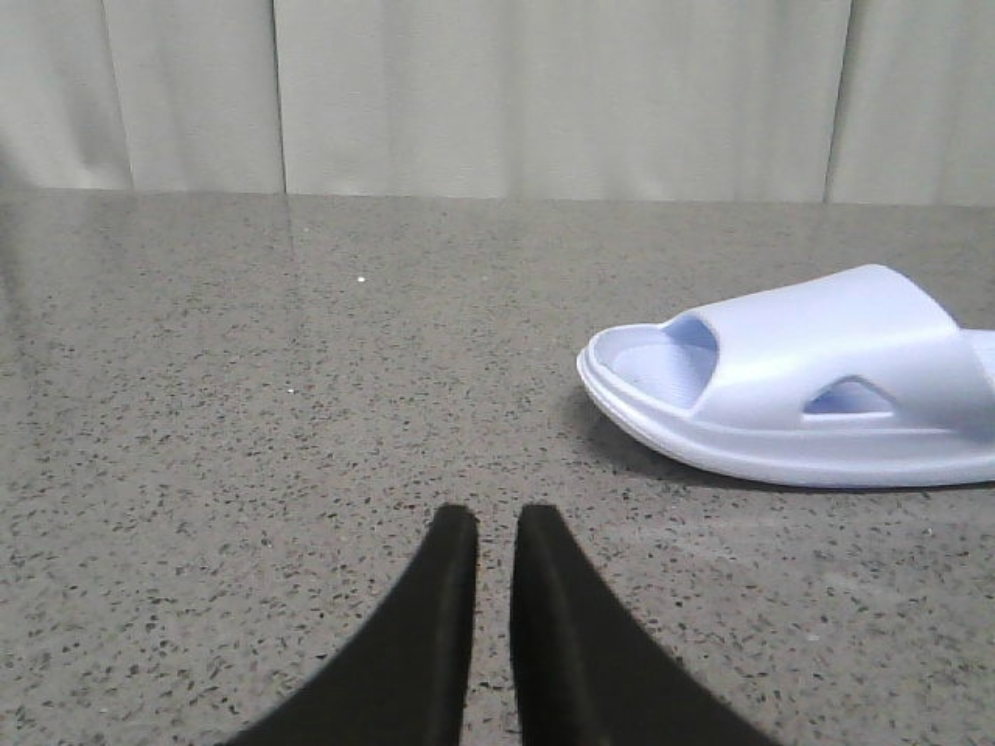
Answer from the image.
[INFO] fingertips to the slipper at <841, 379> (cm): 19
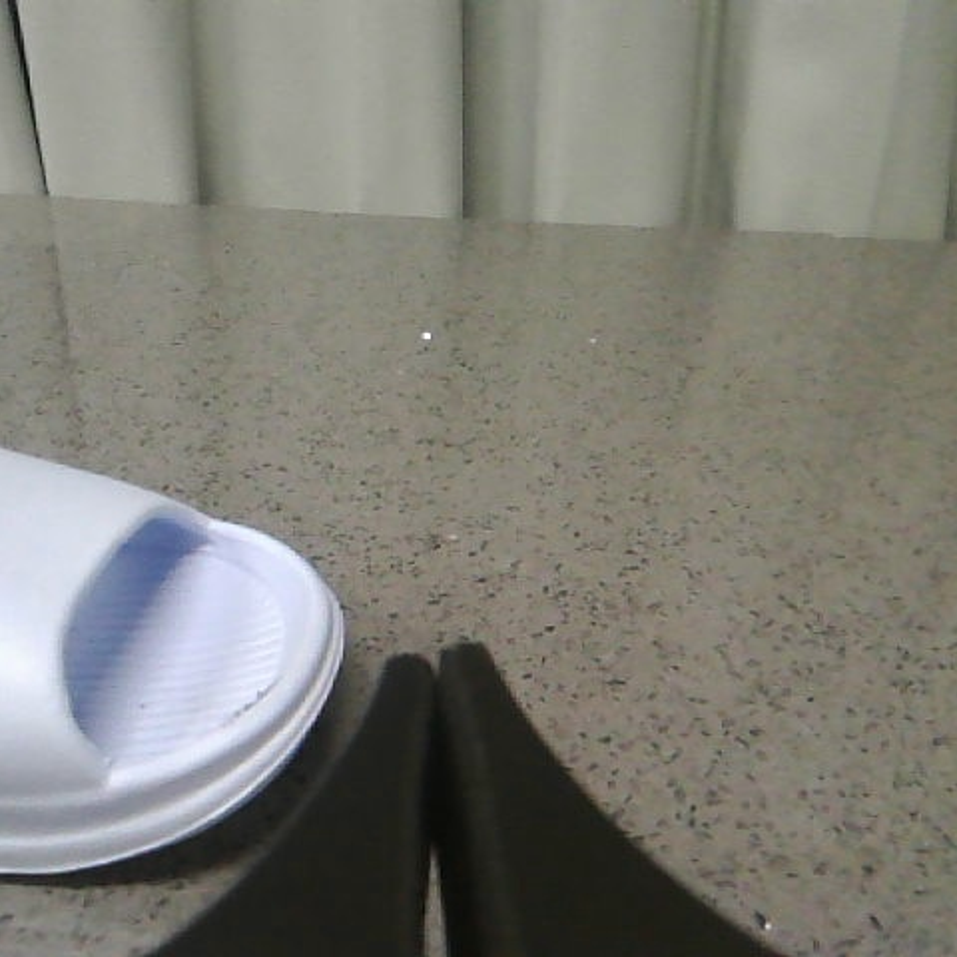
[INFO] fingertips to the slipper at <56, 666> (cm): 9
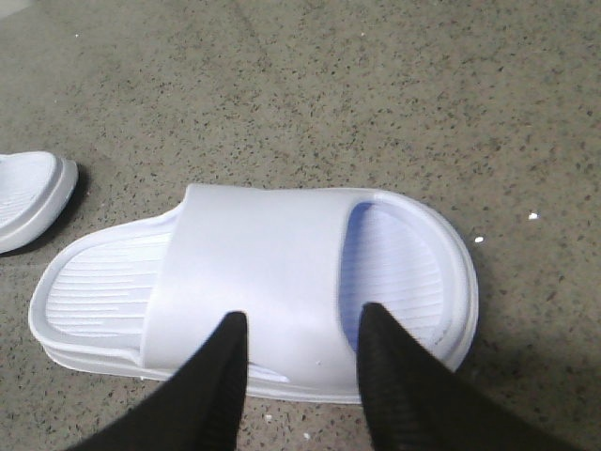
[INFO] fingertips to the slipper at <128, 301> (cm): 15
